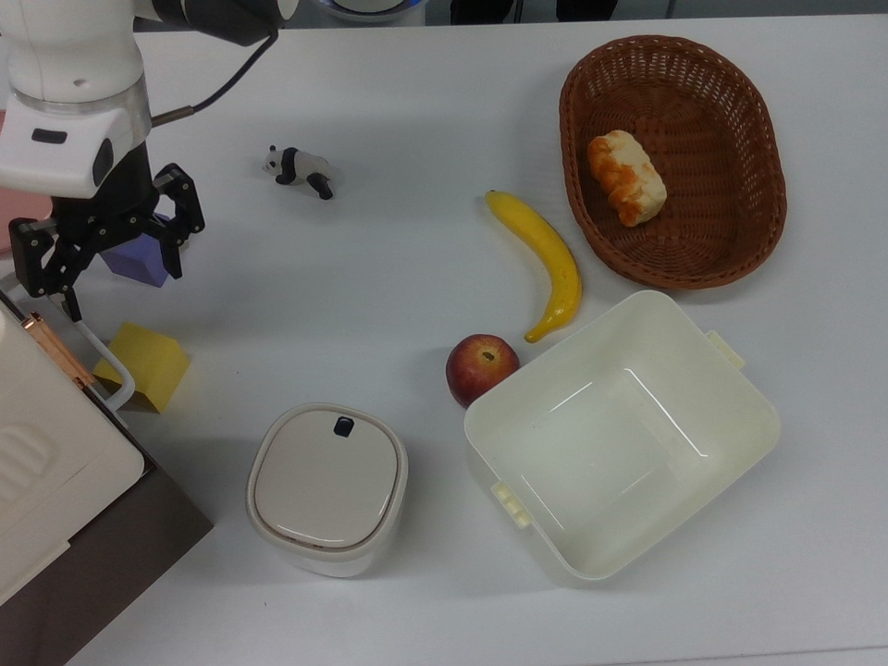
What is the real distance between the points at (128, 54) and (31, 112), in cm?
7.3
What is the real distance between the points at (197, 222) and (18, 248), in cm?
14.3
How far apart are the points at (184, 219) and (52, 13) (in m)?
0.244
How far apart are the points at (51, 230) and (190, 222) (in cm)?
11.5
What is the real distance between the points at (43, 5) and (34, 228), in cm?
18.9
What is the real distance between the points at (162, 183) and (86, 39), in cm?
17.5
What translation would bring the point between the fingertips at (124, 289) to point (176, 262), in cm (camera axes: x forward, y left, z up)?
0.5, -4.4, 2.5
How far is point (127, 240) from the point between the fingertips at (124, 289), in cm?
6.5
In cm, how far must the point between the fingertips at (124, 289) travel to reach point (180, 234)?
7.2
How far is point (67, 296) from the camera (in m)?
0.668
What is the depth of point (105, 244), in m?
0.660
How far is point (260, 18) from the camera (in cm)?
56.1
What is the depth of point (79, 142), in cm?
53.2
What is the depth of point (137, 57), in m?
0.555
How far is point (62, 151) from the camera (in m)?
0.528
